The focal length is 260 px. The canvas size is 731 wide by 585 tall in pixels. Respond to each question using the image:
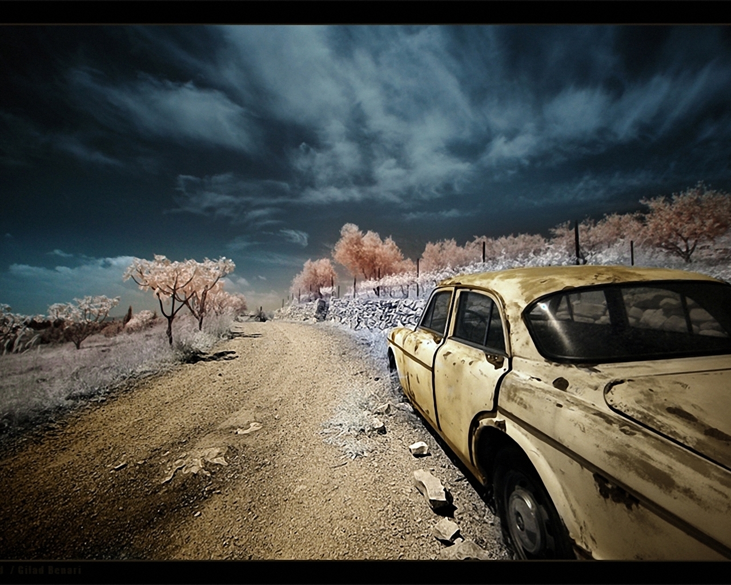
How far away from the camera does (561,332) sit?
5.15 ft

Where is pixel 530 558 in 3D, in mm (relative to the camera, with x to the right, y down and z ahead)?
(890, 1431, 1426)

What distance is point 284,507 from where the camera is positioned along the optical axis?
2.03 metres

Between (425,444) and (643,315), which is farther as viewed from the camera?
(425,444)

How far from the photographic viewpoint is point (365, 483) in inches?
88.7

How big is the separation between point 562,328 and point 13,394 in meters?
6.09

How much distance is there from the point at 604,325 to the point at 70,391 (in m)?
6.20

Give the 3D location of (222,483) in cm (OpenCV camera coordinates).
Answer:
(-124, 165, 230)

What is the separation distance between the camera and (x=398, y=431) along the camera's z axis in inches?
120

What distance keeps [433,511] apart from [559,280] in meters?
1.88

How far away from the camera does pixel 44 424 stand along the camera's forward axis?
123 inches

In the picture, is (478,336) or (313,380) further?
(313,380)

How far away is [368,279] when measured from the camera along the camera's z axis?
18.0 m

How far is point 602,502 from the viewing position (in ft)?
3.27

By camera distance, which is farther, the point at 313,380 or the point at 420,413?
the point at 313,380

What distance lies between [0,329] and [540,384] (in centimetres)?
767

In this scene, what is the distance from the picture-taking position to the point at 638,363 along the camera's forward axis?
4.42 ft

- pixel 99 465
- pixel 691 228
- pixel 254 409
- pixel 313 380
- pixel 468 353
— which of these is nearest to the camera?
pixel 468 353

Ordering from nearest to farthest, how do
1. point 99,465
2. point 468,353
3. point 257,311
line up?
point 468,353 → point 99,465 → point 257,311

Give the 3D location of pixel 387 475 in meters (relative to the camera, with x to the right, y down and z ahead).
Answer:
(0.20, 1.62, 2.35)

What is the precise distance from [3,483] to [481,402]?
4.11 meters

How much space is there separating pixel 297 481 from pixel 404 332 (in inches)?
81.2

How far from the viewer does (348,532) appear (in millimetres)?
1799
